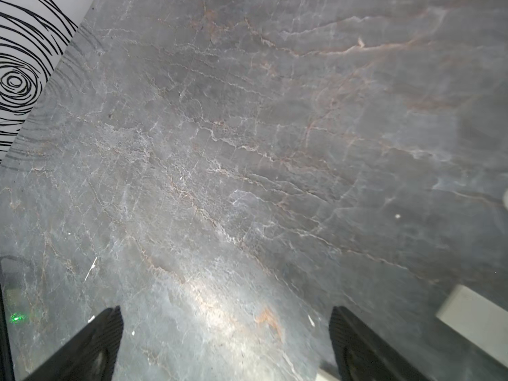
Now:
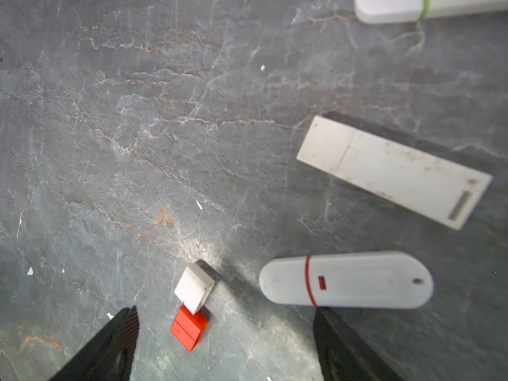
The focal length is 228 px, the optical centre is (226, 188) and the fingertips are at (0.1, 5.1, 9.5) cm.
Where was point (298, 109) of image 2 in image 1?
[436, 266]
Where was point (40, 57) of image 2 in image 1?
[153, 128]
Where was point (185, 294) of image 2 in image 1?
out of view
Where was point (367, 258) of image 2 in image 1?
out of view
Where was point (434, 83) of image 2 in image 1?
out of view
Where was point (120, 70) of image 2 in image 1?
[239, 167]
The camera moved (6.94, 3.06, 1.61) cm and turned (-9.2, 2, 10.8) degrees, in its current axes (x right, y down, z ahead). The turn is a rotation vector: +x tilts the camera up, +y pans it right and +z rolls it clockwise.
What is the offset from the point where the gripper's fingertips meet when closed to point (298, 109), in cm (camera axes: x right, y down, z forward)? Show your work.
In image 1: (436, 266)
Lens distortion: small
Without the rotation = (436, 266) rotated by (9.2, -2, -10.8) degrees = (423, 188)
Shift in x = 423 - 298 = 125 px
Pixels from centre = 423 - 226 = 197 px
Depth = (focal length × move right - pixels from centre × move ahead) / shift = (228 × 6.94 - 197 × 1.61) / 125 = (1582.32 - 317.17) / 125 = 1265.15 / 125 = 10.1 cm
Right of the camera ≈ 3.2 cm
Down from the camera ≈ -3.3 cm
From the fingertips = (right, down, depth) - fingertips = (3.2, -3.3, 10.1) - (0.1, 5.1, 9.5) = (3.1, -8.4, 0.6) cm
Would the fingertips close on that exact spot? no
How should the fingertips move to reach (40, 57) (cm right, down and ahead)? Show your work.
In image 1: (153, 128)
Lens distortion: small
Without the rotation = (153, 128) rotated by (9.2, -2, -10.8) degrees = (126, 103)
Shift in x = 126 - 40 = 86 px
Pixels from centre = 126 - 226 = -100 px
Depth = (focal length × move right - pixels from centre × move ahead) / shift = (228 × 6.94 - (-100) × 1.61) / 86 = (1582.32 - (-161)) / 86 = 1743.32 / 86 = 20.3 cm
Right of the camera ≈ -16.6 cm
Down from the camera ≈ -10.9 cm
From the fingertips = (right, down, depth) - fingertips = (-16.6, -10.9, 20.3) - (0.1, 5.1, 9.5) = (-16.7, -16.0, 10.8) cm
Would the fingertips close on that exact spot? no
